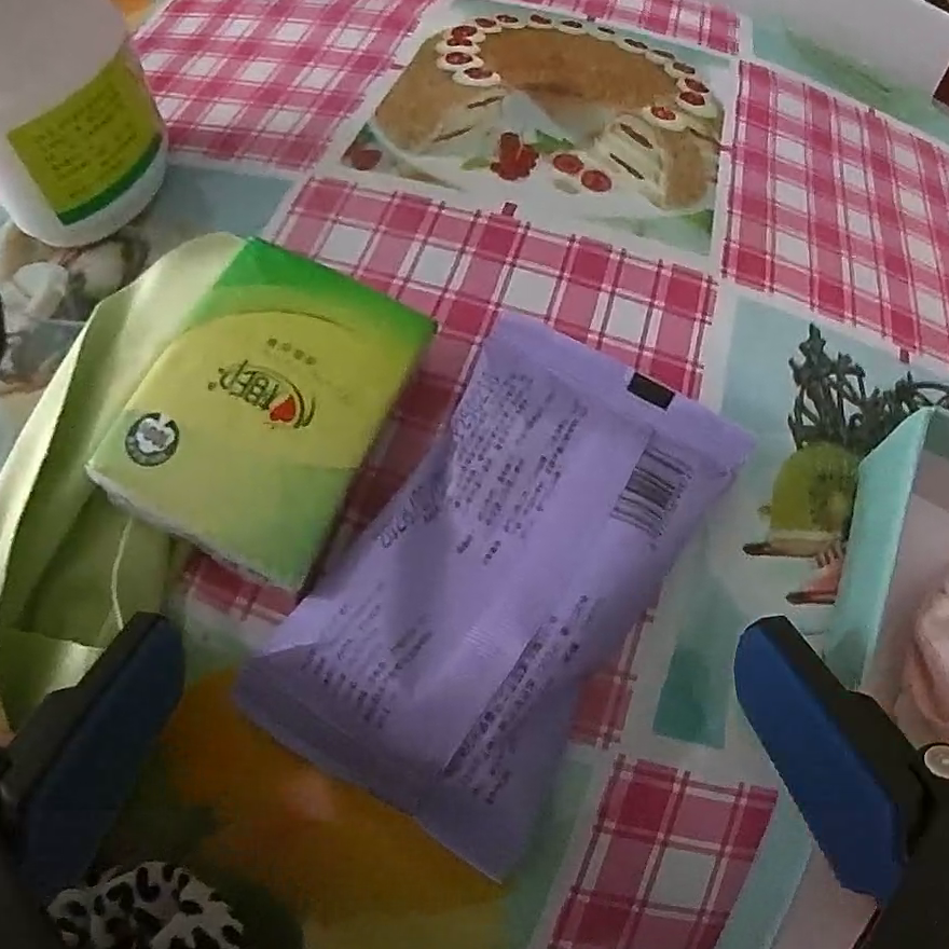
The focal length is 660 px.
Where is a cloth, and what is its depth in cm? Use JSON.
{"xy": [157, 940], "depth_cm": 7.5}
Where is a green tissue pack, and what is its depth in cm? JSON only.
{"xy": [241, 439], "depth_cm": 11.9}
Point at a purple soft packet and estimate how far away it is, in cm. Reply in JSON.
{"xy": [432, 663], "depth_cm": 10.8}
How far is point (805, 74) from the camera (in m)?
0.217
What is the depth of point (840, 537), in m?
0.135
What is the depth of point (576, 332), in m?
0.162
